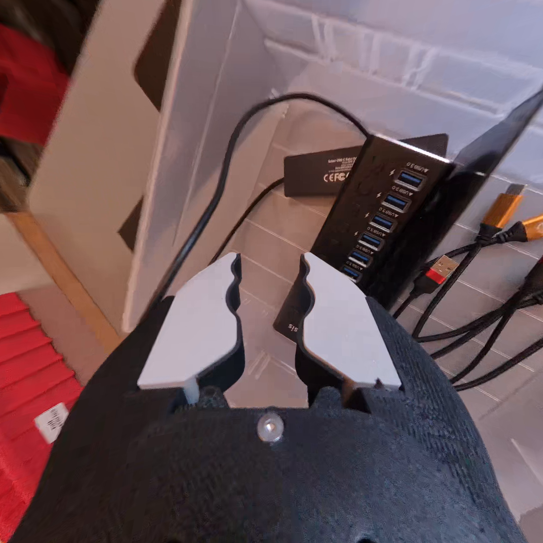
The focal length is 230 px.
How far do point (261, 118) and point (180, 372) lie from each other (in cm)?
20.6

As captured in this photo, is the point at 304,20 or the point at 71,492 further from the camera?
the point at 304,20

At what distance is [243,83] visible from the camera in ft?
0.462

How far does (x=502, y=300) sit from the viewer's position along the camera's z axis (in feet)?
0.538

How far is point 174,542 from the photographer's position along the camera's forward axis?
3.7cm

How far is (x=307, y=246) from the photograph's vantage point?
20.7cm

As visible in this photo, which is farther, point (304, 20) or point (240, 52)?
point (240, 52)

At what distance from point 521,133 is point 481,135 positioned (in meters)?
0.049

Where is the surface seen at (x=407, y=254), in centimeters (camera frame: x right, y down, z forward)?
(7.7, -1.0, 12.8)

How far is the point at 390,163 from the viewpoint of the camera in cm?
13.3

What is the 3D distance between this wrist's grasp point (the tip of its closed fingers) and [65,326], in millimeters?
369

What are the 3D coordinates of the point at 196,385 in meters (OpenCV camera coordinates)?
(-0.021, 0.032, 0.063)

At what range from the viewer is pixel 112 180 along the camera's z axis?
10.67 inches

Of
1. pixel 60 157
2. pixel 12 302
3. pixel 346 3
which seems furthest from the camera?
pixel 12 302

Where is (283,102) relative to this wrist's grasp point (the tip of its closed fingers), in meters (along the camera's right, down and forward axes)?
(0.010, -0.128, 0.040)

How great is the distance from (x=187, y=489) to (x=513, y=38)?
15.4cm

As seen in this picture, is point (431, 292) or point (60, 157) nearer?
point (431, 292)

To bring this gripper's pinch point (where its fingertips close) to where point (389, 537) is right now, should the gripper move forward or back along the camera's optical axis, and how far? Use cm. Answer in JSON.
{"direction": "back", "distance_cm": 10.7}

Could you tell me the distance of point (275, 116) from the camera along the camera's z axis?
0.626 ft

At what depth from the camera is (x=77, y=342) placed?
0.335 meters

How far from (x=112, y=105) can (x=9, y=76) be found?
152.6cm

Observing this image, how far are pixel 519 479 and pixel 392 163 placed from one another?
225 mm

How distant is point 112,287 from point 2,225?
7.58 inches

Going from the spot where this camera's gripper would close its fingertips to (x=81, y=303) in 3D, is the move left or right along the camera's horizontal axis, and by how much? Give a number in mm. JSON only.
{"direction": "left", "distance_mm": 272}

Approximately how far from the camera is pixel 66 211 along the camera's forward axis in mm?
314

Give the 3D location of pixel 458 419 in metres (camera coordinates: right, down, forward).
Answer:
(0.045, 0.036, 0.055)

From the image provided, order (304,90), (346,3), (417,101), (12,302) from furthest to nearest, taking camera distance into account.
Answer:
(12,302), (304,90), (417,101), (346,3)
